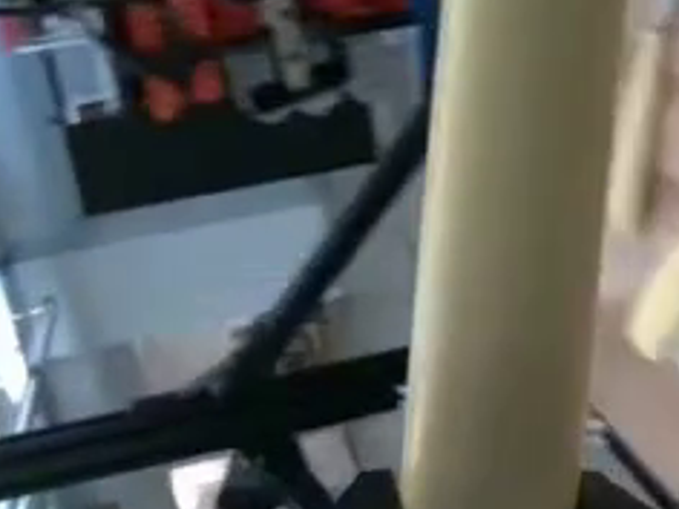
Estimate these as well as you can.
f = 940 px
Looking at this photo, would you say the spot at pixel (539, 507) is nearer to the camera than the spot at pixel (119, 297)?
Yes.

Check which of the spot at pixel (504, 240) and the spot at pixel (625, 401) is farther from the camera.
The spot at pixel (625, 401).

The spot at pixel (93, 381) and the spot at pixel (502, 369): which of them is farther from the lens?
The spot at pixel (93, 381).

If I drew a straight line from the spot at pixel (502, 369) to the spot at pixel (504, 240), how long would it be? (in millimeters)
12 millimeters.

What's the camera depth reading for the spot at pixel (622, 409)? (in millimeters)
545 millimeters.

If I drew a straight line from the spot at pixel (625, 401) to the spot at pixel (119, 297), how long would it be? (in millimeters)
4323 millimeters.

